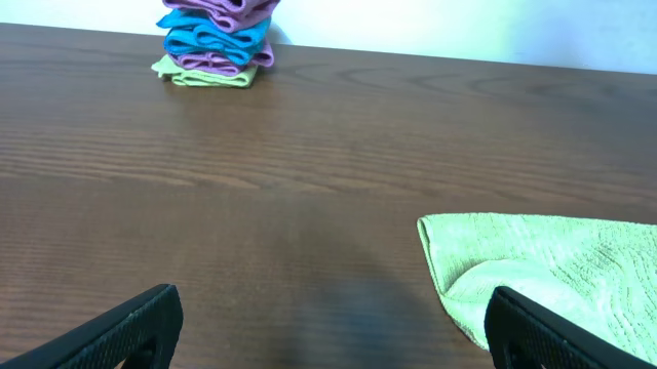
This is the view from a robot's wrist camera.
Where along the depth axis is the spot at (x=440, y=200), counting from the camera?
[A] 17.5 cm
[B] 4.9 cm
[C] 33.0 cm
[D] 9.2 cm
Answer:
[C] 33.0 cm
How much further from the camera does the spot at (x=203, y=28) appear to be than the spot at (x=171, y=229)?
[A] 10.0 cm
[B] 18.2 cm
Answer:
[A] 10.0 cm
At what distance from the camera does the spot at (x=282, y=204) appear?
[A] 46.9 cm
[B] 30.8 cm
[C] 13.2 cm
[D] 20.2 cm
Answer:
[B] 30.8 cm
the depth at the spot at (x=34, y=154)?
[A] 6.4 cm
[B] 19.1 cm
[C] 32.9 cm
[D] 11.1 cm
Answer:
[C] 32.9 cm
Work out how far the spot at (x=330, y=22) is from the camera's viewpoint.
[A] 29.2 cm
[B] 56.8 cm
Answer:
[B] 56.8 cm
How much distance separates the camera from the spot at (x=223, y=203)?
[A] 84.4 cm
[B] 30.3 cm
[C] 50.5 cm
Answer:
[B] 30.3 cm
